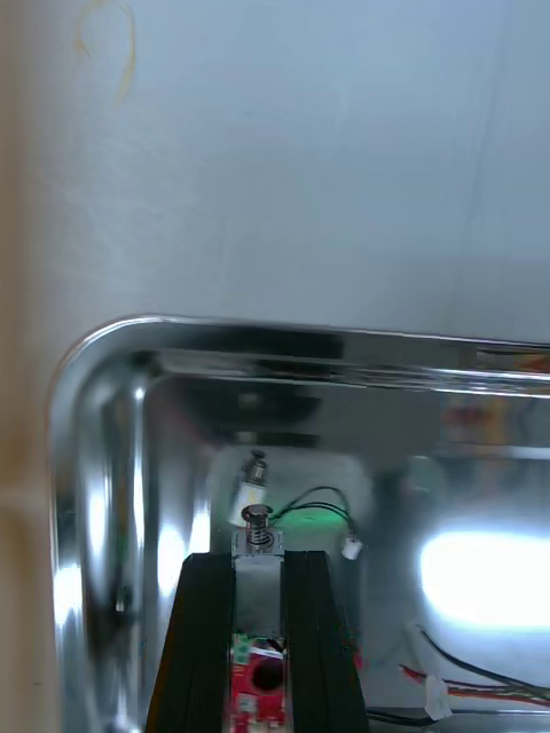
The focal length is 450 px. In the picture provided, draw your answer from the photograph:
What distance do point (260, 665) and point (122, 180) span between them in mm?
226

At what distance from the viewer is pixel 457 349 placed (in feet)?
0.524

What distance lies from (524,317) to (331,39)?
13.2 cm

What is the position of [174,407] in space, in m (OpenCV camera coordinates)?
(-0.038, 0.022, 0.190)

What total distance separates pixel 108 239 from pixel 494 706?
0.301 meters

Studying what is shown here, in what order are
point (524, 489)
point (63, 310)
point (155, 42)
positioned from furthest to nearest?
point (524, 489) > point (63, 310) > point (155, 42)

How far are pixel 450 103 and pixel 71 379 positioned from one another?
0.560 ft

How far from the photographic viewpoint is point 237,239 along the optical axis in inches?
6.95

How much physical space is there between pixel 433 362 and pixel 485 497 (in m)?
0.088

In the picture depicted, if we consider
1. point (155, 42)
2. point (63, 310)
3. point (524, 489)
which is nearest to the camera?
point (155, 42)

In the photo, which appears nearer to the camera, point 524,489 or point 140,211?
point 140,211

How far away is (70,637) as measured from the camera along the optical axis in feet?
0.599

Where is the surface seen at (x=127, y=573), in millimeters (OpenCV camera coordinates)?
(-62, 100, 204)

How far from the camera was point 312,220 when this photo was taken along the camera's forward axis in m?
0.175

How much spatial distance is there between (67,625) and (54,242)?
0.154 meters

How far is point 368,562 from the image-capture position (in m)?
0.212

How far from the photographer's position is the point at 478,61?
163mm

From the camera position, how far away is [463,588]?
21.8 cm

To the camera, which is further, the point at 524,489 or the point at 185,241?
the point at 524,489

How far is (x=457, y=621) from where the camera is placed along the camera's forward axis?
0.730 ft

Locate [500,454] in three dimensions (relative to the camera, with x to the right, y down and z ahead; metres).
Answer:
(0.106, 0.044, 0.201)

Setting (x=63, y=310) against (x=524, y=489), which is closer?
(x=63, y=310)

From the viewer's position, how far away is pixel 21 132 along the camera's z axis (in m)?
0.165
